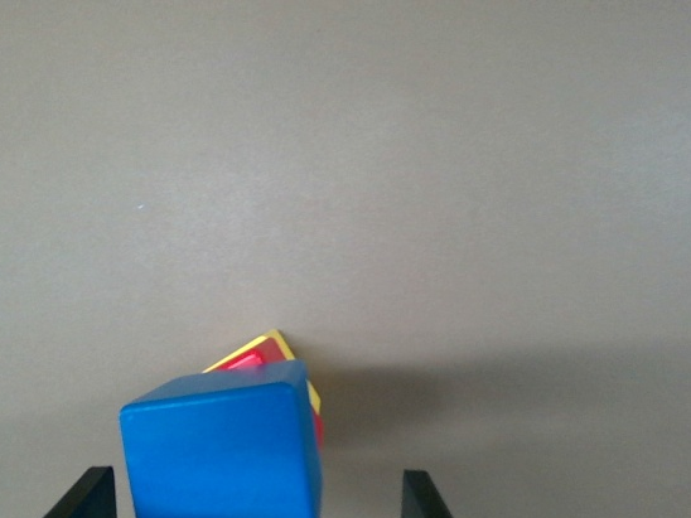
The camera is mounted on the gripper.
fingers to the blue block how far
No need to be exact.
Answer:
3 centimeters.
